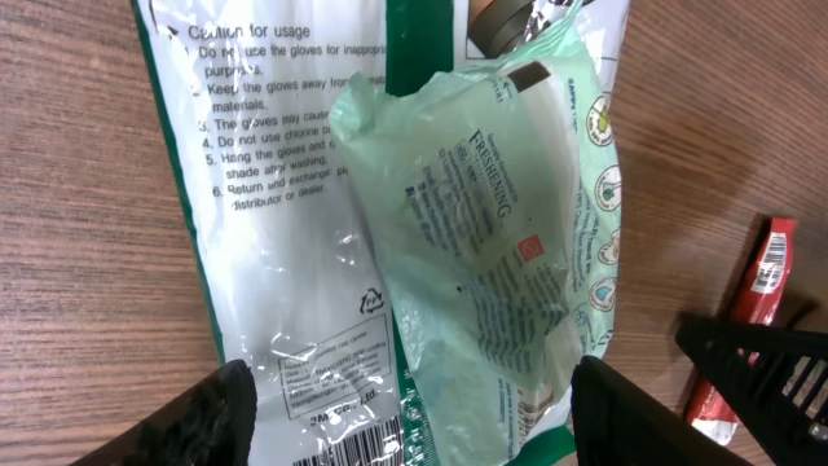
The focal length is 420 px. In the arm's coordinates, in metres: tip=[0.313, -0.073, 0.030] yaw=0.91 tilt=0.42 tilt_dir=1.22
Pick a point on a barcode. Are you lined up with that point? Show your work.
Barcode: at (771, 266)
Spot straight below the gripper: (369, 315)
Offset right in the image ≈ 0.221 m
Offset up in the image ≈ -0.023 m, ignoring height (the point only appears above the landing spot because of the viewpoint)
Image right, in the arm's axes = (cos(yaw), sin(yaw)) = (cos(0.91), sin(0.91)) = (0.614, 0.790)
Image up, in the arm's axes = (-sin(yaw), cos(yaw)) = (-0.790, 0.614)
Move = offset right · image right + offset up · image up = 0.221 · (0.614, 0.790) + (-0.023) · (-0.790, 0.614) = (0.154, 0.160) m
New position = tip + move = (0.313, -0.073) + (0.154, 0.160) = (0.467, 0.087) m
Distance to move = √(0.154² + 0.160²) = 0.222 m
Lined up (within 0.02 m)? 0.222 ≥ 0.02, so no
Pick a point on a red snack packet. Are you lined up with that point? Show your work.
Red snack packet: at (712, 416)
Spot straight below the gripper: (369, 315)
Offset right in the image ≈ 0.210 m
Offset up in the image ≈ -0.119 m
Image right, in the arm's axes = (cos(yaw), sin(yaw)) = (cos(0.91), sin(0.91)) = (0.614, 0.790)
Image up, in the arm's axes = (-sin(yaw), cos(yaw)) = (-0.790, 0.614)
Move = offset right · image right + offset up · image up = 0.210 · (0.614, 0.790) + (-0.119) · (-0.790, 0.614) = (0.223, 0.093) m
New position = tip + move = (0.313, -0.073) + (0.223, 0.093) = (0.536, 0.020) m
Distance to move = √(0.223² + 0.093²) = 0.242 m
Lined up (within 0.02 m)? 0.242 ≥ 0.02, so no
